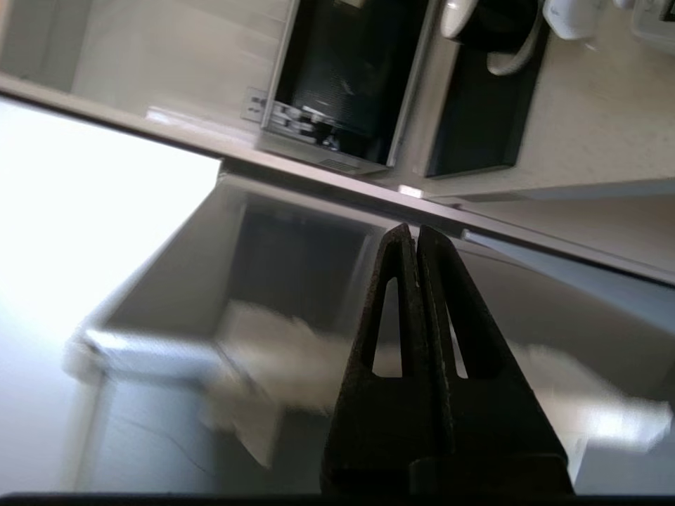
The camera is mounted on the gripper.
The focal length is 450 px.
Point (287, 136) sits 859mm from the camera.
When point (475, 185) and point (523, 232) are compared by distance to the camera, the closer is point (475, 185).
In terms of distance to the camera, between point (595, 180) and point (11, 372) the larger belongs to point (11, 372).
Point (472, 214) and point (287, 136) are 371mm apart.
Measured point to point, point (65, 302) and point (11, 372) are 107mm apart.
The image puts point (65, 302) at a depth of 620mm.
